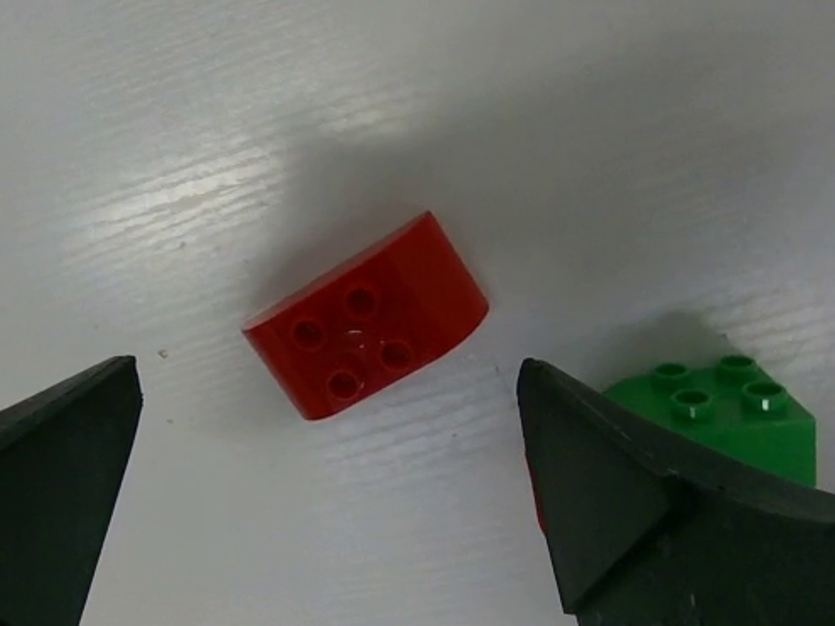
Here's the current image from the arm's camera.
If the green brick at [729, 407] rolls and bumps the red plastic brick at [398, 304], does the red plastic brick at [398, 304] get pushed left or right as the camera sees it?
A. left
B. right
A
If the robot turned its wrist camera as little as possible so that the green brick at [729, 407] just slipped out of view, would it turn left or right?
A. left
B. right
A
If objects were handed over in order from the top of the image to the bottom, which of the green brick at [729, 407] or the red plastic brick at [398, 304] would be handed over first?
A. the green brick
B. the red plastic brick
B
